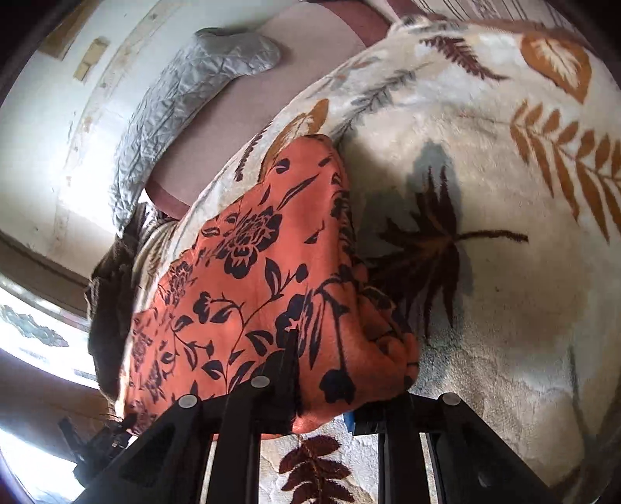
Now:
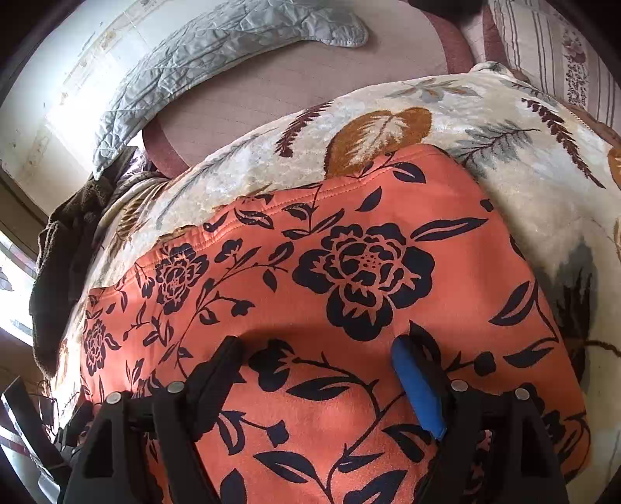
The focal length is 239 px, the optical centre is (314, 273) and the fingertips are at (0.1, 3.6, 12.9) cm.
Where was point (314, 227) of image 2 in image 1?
[236, 225]
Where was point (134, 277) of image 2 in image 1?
[159, 295]
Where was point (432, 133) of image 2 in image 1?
[328, 118]
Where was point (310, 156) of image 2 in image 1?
[251, 175]
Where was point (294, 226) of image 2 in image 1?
[228, 229]
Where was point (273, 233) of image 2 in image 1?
[219, 237]
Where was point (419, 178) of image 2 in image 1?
[287, 167]
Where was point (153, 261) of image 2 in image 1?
[167, 279]
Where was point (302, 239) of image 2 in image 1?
[229, 234]
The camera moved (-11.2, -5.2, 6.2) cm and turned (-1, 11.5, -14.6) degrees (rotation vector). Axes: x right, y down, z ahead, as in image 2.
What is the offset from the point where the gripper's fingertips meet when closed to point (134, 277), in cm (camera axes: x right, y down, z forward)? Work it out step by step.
Same point in image 1: (159, 295)
Lens distortion: too large to triangulate
Depth by eye ≈ 20.1 cm
Right of the camera ≈ -19.3 cm
Down from the camera ≈ 0.5 cm
From the fingertips = (right, down, depth) - fingertips = (-19.3, 0.5, 20.1) - (0.1, 3.6, 12.9) = (-19.4, -3.1, 7.2) cm
Between the fingers? no
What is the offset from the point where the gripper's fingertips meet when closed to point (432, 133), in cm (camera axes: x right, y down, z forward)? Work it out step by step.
Same point in image 1: (328, 118)
Lens distortion: too large to triangulate
Depth by eye ≈ 20.1 cm
Right of the camera ≈ 12.6 cm
Down from the camera ≈ -15.1 cm
From the fingertips = (right, down, depth) - fingertips = (12.6, -15.1, 20.1) - (0.1, 3.6, 12.9) = (12.5, -18.7, 7.2) cm
Between the fingers? no
